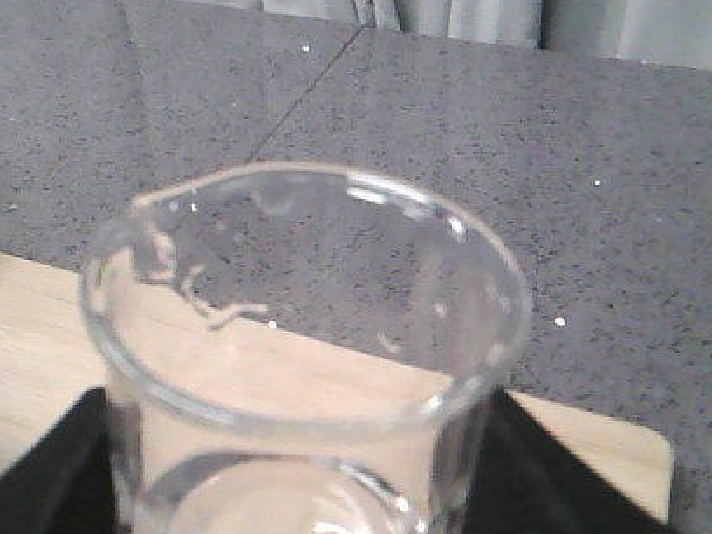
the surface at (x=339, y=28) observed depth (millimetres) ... 582
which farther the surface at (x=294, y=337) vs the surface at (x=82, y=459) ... surface at (x=294, y=337)
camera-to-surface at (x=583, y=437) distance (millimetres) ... 289
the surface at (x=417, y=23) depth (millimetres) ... 581
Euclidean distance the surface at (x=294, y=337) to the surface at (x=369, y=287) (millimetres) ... 17
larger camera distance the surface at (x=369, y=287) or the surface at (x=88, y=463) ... surface at (x=369, y=287)
